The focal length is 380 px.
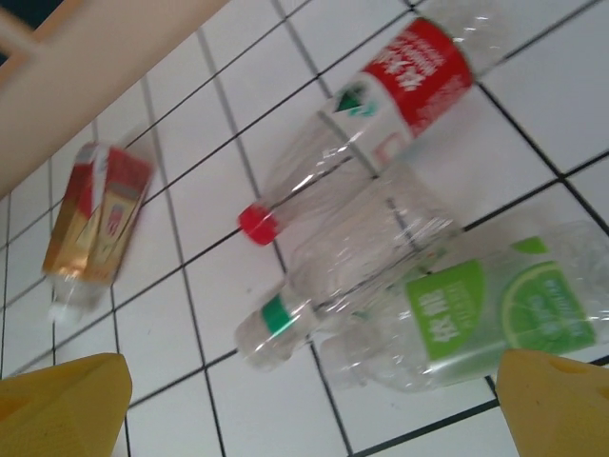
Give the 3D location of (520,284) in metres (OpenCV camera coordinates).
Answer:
(0.103, 0.025, 0.177)

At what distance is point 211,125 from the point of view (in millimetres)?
407

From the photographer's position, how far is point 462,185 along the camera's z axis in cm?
26.2

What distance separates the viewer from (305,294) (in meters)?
0.250

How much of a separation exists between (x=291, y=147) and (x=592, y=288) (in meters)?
0.205

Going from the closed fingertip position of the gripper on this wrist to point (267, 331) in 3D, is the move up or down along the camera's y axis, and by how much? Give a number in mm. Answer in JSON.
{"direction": "down", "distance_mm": 30}

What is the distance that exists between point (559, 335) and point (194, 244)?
0.300m

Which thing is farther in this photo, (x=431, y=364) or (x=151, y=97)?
(x=151, y=97)

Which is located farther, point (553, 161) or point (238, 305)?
point (238, 305)

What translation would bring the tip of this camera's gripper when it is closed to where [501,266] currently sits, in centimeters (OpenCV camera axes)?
(9.6, -1.8, 9.2)

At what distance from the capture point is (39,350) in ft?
1.414

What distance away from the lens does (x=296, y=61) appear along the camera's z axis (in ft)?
1.235

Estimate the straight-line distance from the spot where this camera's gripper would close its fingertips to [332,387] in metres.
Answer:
0.186

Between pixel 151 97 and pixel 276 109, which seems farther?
pixel 151 97

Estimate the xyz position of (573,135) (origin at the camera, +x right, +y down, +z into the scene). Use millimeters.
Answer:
(173, -62, 239)

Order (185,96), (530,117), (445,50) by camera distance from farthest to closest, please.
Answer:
1. (185,96)
2. (530,117)
3. (445,50)

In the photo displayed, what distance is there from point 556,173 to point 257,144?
24.8 centimetres

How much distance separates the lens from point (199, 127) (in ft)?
1.365

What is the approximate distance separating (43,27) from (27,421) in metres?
0.521

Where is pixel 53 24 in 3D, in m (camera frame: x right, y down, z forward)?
(-0.289, -0.240, 0.429)

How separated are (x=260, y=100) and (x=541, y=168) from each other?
26.2cm

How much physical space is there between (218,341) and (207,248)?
88 mm

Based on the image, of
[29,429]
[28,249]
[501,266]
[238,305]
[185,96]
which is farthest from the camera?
[28,249]

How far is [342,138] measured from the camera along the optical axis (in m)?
0.250

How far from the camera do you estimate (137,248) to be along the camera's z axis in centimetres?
40.3

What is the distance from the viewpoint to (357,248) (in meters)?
0.244

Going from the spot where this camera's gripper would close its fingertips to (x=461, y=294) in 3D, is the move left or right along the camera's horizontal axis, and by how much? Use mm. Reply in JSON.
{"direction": "right", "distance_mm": 77}
